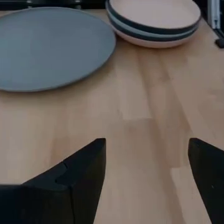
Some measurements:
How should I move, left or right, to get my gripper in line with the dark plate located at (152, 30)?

right

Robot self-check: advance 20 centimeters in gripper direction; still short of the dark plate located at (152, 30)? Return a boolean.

true

